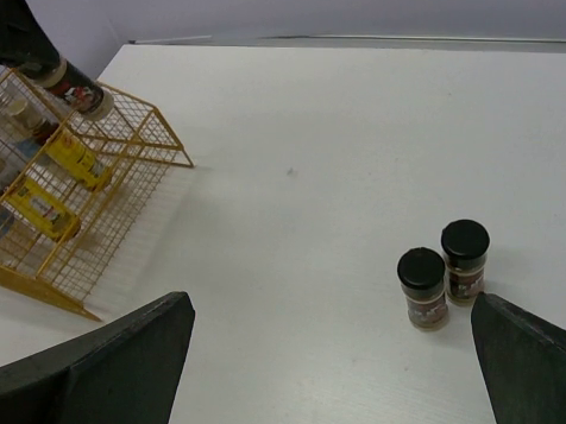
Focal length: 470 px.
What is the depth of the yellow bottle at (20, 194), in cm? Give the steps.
Real size ≈ 3.8 cm
Endpoints: (11, 206), (33, 181)
Size in the image = sqrt((33 - 11)^2 + (206 - 181)^2) = 33 px
Depth = focal length * real size / size in the image = 470 * 3.8 / 33 = 54.1 cm
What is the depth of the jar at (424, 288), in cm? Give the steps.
Real size ≈ 3.4 cm
Endpoints: (403, 290), (443, 288)
Size in the image = sqrt((443 - 403)^2 + (290 - 288)^2) = 40 px
Depth = focal length * real size / size in the image = 470 * 3.4 / 40 = 40.0 cm
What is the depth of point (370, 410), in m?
0.446
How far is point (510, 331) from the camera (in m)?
0.116
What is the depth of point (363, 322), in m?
0.495
